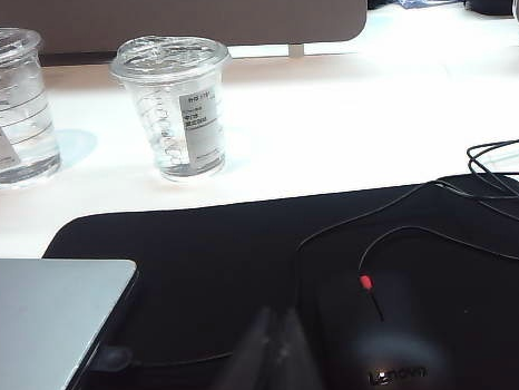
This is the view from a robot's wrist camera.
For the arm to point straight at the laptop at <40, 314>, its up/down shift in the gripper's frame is 14.9 cm down.
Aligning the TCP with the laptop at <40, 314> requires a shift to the left.
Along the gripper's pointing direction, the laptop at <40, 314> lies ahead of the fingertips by 12.1 cm.
